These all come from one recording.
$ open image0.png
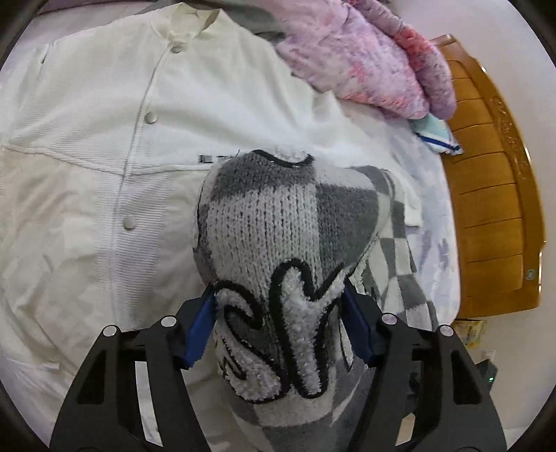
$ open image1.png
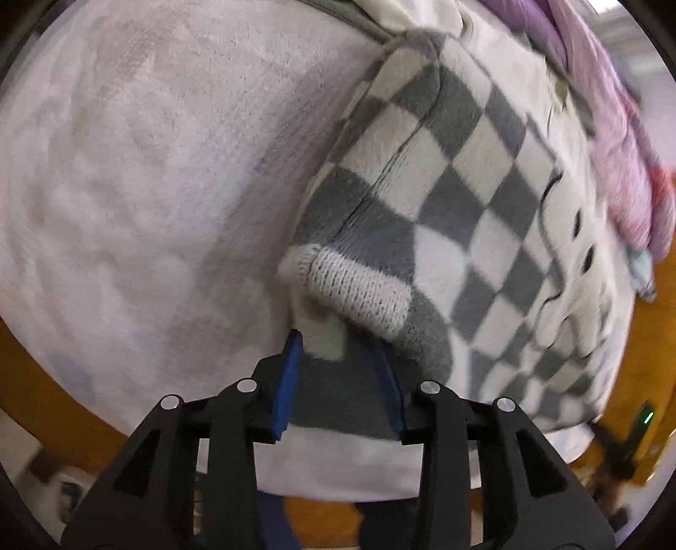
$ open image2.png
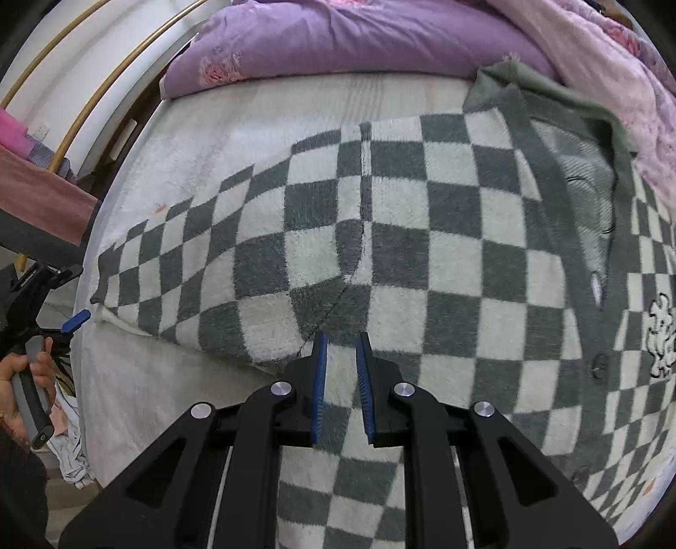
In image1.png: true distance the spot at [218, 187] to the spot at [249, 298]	0.074 m
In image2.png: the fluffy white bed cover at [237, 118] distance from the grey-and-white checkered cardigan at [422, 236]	0.355 m
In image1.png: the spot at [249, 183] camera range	0.151 m
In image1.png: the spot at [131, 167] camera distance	0.126 m
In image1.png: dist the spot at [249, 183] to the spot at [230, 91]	0.075 m
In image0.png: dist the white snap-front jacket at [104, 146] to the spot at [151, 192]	0.080 m
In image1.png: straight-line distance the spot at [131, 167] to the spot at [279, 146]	0.108 m
